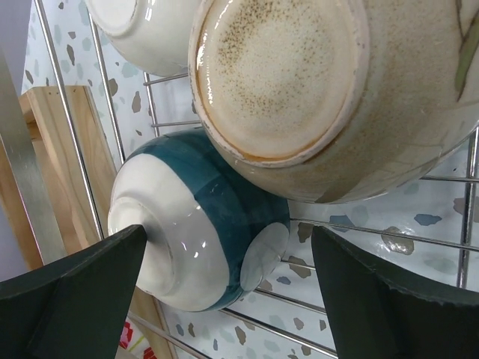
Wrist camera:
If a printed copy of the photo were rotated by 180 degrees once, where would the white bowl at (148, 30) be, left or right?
right
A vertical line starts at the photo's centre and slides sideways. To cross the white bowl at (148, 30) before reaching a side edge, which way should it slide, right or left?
left
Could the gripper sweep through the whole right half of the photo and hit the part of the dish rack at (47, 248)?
no
